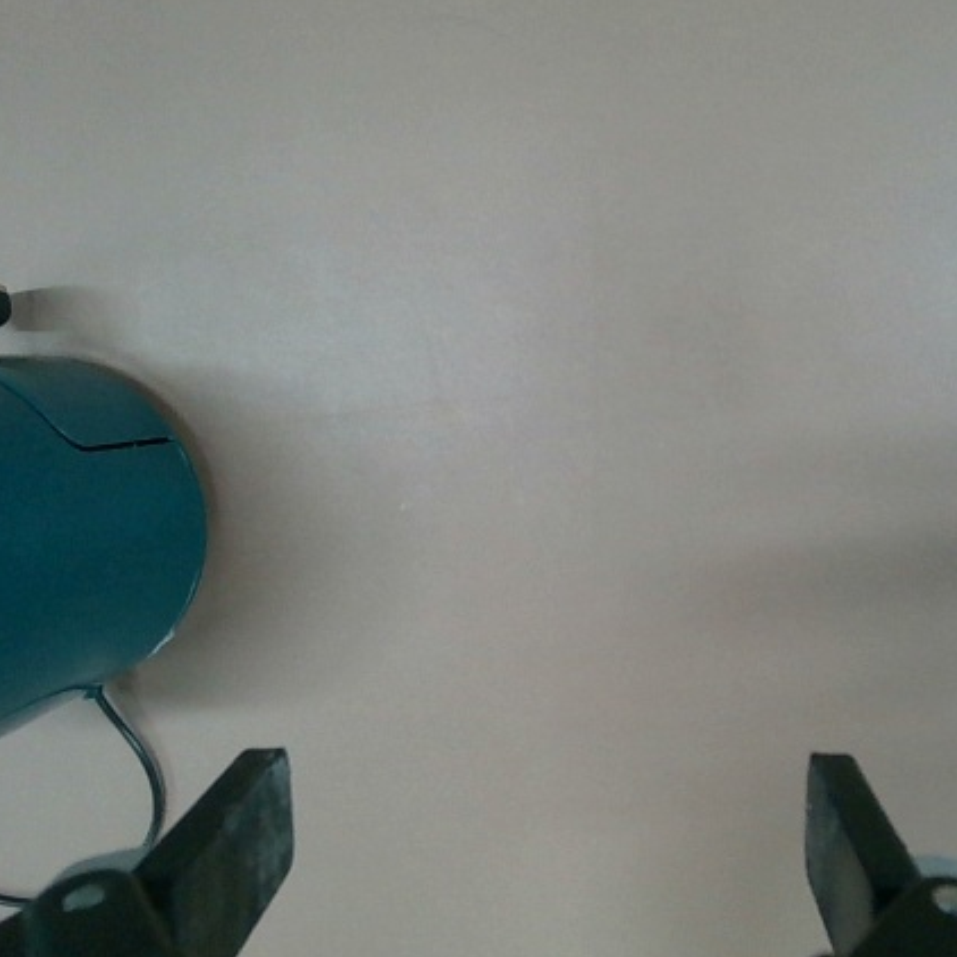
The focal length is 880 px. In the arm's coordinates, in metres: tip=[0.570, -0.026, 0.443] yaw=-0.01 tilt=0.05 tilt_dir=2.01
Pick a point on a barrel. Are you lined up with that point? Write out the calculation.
Barrel: at (17, 561)
Going straight down, the gripper lands at: (603, 538)
Error right in the picture ≈ -0.279 m
Error up in the picture ≈ 0.015 m, ignoring height (the point only appears below the landing spot because of the viewpoint)
Picture right, in the arm's axes = (cos(yaw), sin(yaw)) = (cos(-0.01), sin(-0.01)) = (1.000, -0.010)
Picture up, in the arm's axes = (-sin(yaw), cos(yaw)) = (0.010, 1.000)
Move = error right · picture right + error up · picture up = -0.279 · (1.000, -0.010) + 0.015 · (0.010, 1.000) = (-0.279, 0.018) m
Target = tip + move = (0.570, -0.026) + (-0.279, 0.018) = (0.291, -0.008) m
Length of the move = √((-0.279)² + 0.018²) = 0.280 m
Lined up (within 0.02 m)? 0.280 ≥ 0.02, so no
